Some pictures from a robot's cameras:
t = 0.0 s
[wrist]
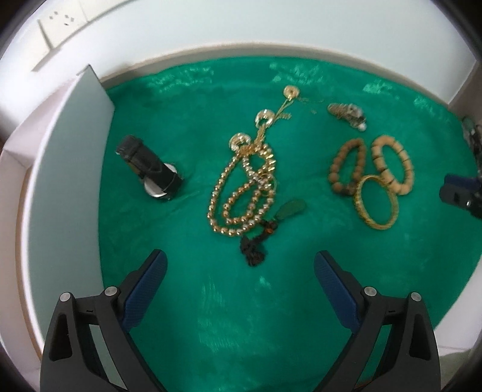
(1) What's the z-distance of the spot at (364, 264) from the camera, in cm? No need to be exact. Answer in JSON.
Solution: {"answer_cm": 15}
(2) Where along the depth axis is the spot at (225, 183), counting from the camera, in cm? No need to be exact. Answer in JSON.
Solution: {"answer_cm": 18}
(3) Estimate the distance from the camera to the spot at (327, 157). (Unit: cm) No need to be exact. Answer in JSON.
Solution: {"answer_cm": 19}
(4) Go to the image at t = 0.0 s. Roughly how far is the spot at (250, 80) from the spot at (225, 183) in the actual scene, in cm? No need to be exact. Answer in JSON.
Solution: {"answer_cm": 17}
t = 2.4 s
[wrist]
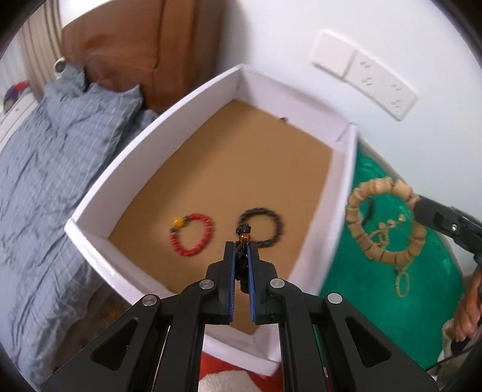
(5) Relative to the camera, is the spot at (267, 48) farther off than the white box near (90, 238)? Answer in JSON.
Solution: {"answer": true}
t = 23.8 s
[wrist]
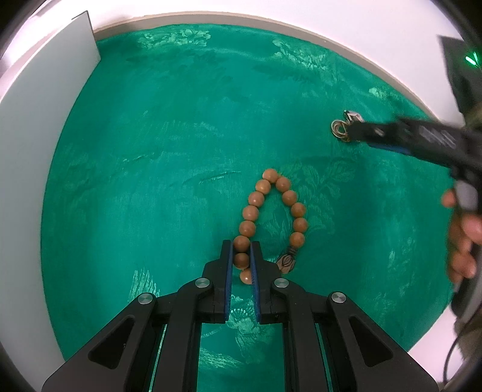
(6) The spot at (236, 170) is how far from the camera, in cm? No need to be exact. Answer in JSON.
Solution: {"answer_cm": 14}
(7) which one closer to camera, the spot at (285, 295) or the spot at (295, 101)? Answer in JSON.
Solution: {"answer": "spot at (285, 295)"}
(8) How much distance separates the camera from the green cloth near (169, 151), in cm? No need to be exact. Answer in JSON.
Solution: {"answer_cm": 14}
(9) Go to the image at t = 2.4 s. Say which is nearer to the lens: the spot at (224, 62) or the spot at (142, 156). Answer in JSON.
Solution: {"answer": "spot at (142, 156)"}
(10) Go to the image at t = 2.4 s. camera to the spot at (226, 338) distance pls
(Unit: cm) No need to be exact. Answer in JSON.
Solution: {"answer_cm": 17}
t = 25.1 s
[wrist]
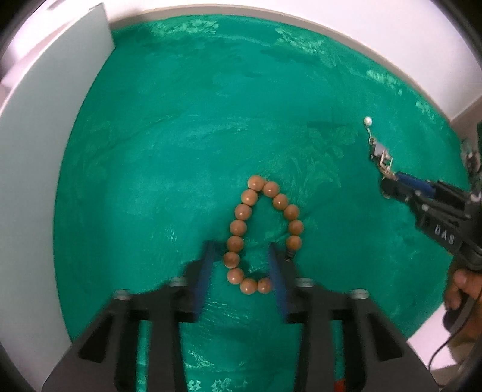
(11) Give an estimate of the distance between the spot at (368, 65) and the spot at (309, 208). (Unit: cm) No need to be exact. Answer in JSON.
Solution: {"answer_cm": 32}
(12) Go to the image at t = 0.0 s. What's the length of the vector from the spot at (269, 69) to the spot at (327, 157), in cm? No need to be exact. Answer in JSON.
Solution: {"answer_cm": 16}
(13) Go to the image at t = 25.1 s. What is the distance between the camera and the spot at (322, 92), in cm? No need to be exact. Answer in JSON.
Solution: {"answer_cm": 18}
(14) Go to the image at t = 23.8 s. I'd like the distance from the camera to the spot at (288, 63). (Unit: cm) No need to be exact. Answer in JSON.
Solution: {"answer_cm": 19}
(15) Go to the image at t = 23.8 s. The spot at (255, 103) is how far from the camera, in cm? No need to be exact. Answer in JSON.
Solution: {"answer_cm": 16}
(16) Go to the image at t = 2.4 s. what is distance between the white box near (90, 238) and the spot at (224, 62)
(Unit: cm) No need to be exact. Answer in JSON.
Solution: {"answer_cm": 55}
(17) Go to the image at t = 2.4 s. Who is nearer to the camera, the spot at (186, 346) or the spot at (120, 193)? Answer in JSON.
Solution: {"answer": "spot at (186, 346)"}
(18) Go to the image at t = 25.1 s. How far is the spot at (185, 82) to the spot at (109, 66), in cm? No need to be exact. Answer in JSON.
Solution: {"answer_cm": 13}
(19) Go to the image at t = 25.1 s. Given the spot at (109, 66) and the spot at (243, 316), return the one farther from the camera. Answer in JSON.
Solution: {"answer": "spot at (109, 66)"}
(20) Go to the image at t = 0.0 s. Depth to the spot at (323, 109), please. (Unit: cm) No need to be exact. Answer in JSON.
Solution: {"answer_cm": 22}
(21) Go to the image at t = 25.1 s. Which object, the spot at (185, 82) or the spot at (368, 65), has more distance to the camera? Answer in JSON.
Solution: {"answer": "spot at (368, 65)"}
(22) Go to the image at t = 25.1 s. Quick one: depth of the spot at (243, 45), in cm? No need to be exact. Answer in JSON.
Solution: {"answer_cm": 19}
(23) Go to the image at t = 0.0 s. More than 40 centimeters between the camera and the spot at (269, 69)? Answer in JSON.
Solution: {"answer": false}
